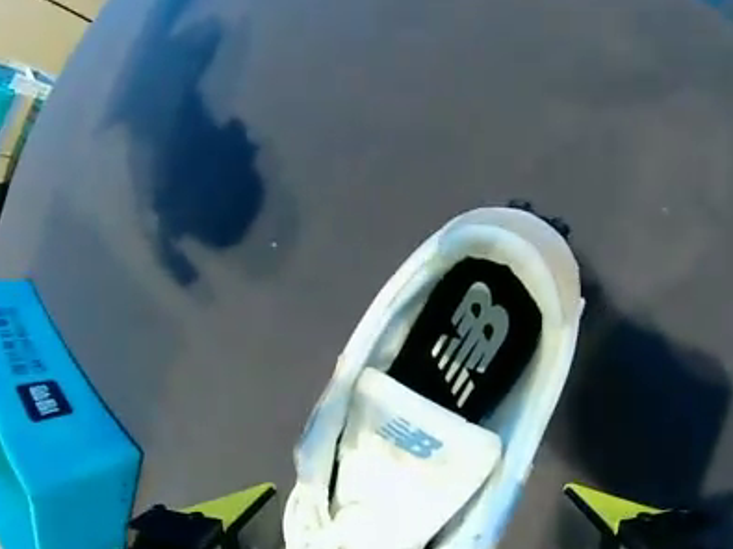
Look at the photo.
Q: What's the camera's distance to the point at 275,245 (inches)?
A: 11 inches.
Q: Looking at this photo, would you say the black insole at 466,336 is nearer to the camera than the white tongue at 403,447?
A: Nope.
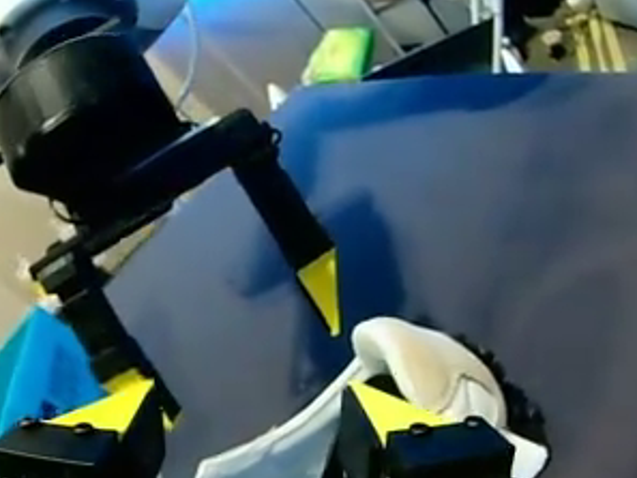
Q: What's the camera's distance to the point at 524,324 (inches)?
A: 11 inches.
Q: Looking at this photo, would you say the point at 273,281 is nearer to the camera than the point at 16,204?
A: Yep.
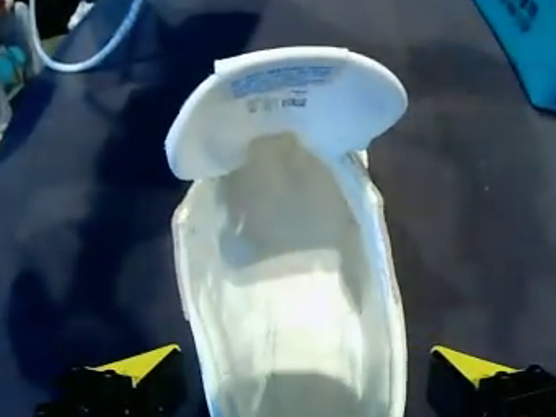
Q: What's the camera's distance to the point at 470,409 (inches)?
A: 3 inches.
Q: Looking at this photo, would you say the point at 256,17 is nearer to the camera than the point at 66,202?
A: Nope.
